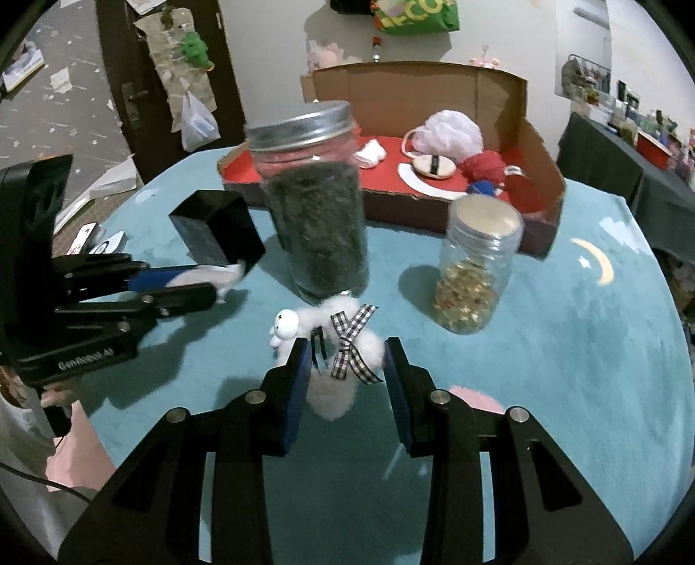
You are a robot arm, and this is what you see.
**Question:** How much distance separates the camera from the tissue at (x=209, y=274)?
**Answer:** Approximately 166 mm.

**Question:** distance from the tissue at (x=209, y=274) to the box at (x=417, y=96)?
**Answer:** Approximately 391 mm.

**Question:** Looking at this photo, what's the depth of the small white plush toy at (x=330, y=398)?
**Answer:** Approximately 115 mm.

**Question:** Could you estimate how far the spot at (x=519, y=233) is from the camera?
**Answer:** Approximately 108 mm.

